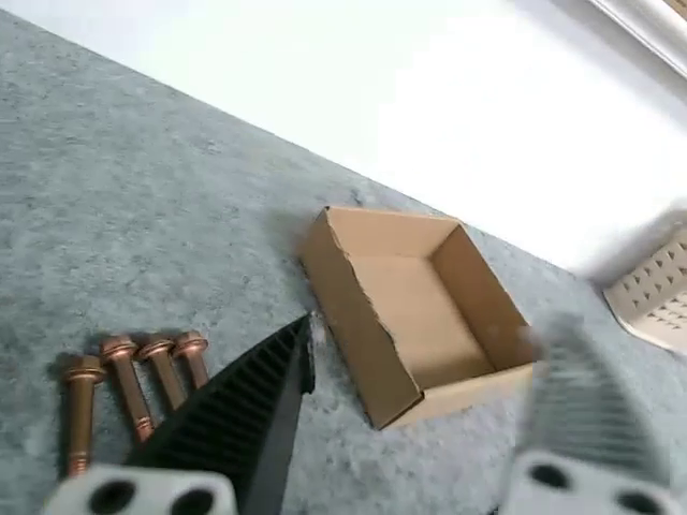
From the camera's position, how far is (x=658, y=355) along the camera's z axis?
0.588m

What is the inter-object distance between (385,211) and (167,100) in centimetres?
21.7

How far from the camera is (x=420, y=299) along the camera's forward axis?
0.418m

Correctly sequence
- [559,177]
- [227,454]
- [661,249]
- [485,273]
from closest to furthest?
[227,454]
[485,273]
[559,177]
[661,249]

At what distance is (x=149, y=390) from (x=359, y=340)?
0.425 feet

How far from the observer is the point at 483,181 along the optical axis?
0.518 metres

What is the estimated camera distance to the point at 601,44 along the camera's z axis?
41.8 cm

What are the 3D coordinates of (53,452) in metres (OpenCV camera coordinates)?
(-0.127, 0.085, 0.212)

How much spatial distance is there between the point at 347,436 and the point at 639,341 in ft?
1.509

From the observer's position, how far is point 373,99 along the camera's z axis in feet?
1.482

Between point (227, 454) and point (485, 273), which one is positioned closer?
point (227, 454)

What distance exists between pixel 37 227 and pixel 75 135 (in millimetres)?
94

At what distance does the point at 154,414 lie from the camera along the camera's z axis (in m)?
0.246

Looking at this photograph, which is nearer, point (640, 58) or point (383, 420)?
point (383, 420)

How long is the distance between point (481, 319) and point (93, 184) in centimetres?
31.8

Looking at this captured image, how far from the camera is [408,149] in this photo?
0.489 meters

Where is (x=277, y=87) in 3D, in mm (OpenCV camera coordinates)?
(-60, -156, 443)

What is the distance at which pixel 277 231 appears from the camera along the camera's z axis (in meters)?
0.386

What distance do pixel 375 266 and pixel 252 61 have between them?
0.209 m

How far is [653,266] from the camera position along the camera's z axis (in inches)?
22.89

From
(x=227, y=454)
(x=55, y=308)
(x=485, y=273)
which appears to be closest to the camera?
(x=227, y=454)

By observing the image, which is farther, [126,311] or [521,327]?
[521,327]

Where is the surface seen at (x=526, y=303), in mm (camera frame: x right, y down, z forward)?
(193, 48, 511)
